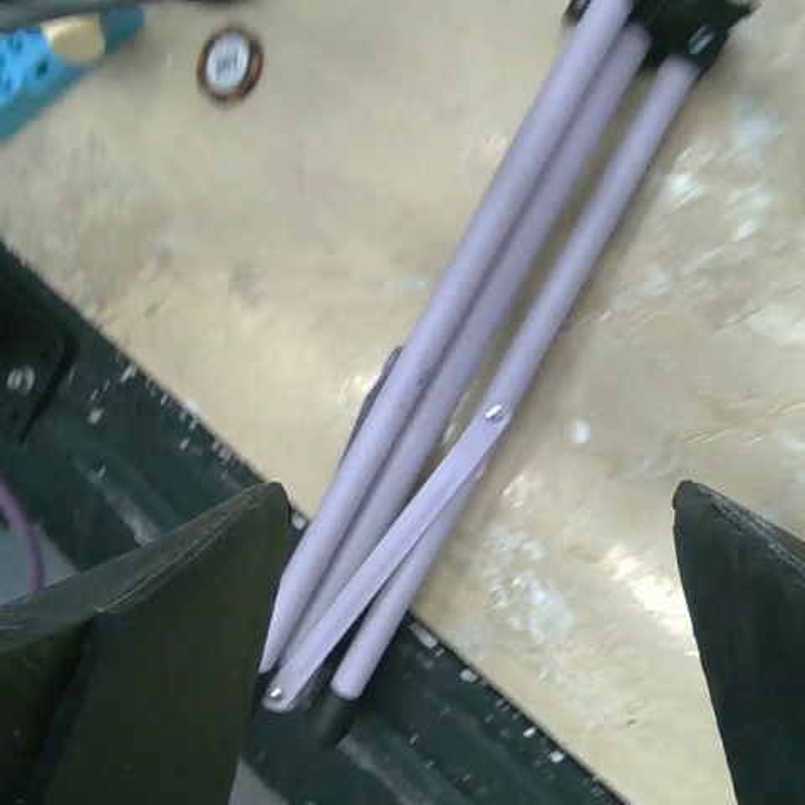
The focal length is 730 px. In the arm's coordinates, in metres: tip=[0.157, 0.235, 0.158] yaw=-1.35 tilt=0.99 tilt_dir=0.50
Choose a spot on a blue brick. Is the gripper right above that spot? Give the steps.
Blue brick: pixel (12, 76)
Going straight down, the gripper lands at: (627, 520)
Offset right in the picture ~ -0.328 m
Offset up in the picture ~ 0.243 m
Picture right, in the arm's axes = (cos(yaw), sin(yaw)) = (cos(-1.35), sin(-1.35)) = (0.219, -0.976)
Picture up, in the arm's axes = (-sin(yaw), cos(yaw)) = (0.976, 0.219)
Move = offset right * picture right + offset up * picture up = -0.328 * (0.219, -0.976) + 0.243 * (0.976, 0.219) = (0.165, 0.373) m
Target = tip + move = (0.157, 0.235) + (0.165, 0.373) = (0.322, 0.608) m
Length of the move = sqrt(0.165**2 + 0.373**2) = 0.408 m
Lined up (within 0.02 m)? 0.408 >= 0.02, so no
